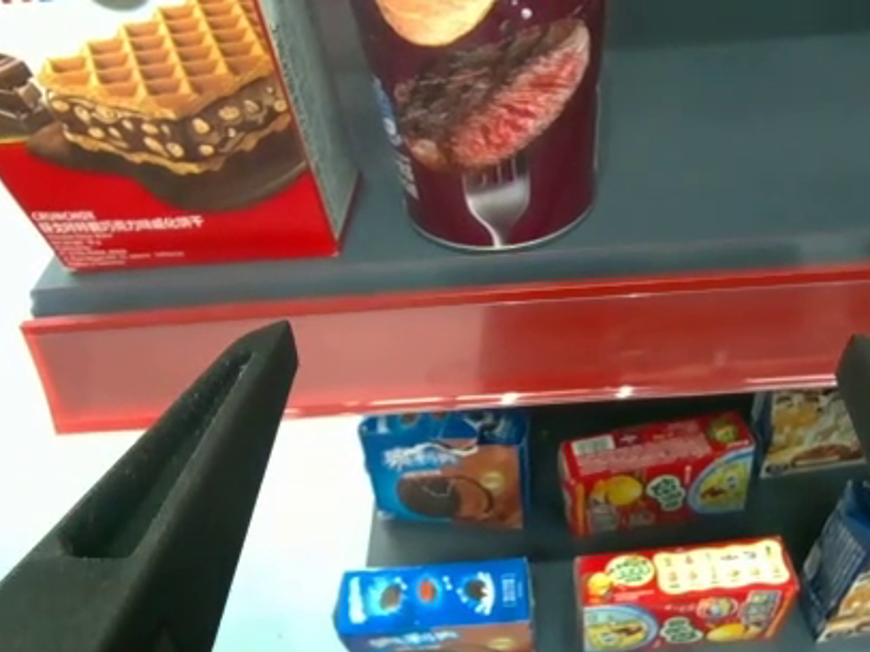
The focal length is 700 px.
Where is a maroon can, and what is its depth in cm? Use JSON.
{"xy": [484, 65], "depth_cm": 17.8}
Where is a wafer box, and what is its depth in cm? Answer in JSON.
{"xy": [142, 107], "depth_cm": 18.6}
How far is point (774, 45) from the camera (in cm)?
29.6
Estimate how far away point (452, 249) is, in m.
0.223
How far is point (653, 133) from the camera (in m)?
0.260
